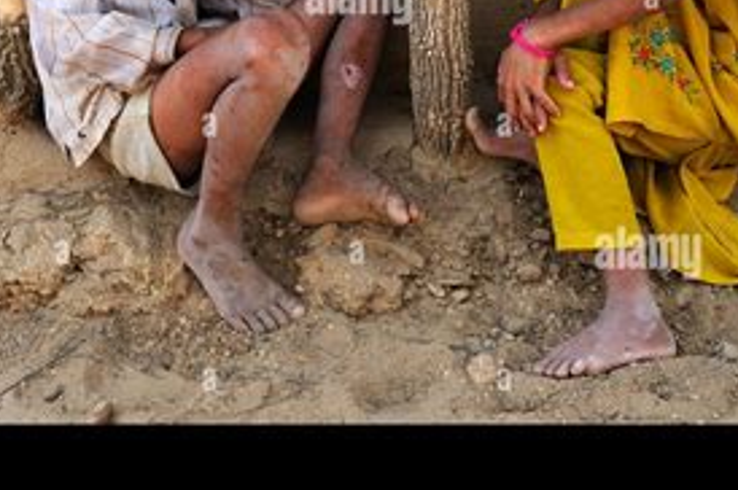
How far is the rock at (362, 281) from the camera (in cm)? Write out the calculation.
Opposite edges: (297, 276), (413, 276)
True size ≈ 23.6 cm
Apparent size = 413 - 297 = 116 px
Focal length ≈ 1830 px
Distance = focal length · true size / apparent size = 1830 · 23.6 / 116 = 372.3 cm
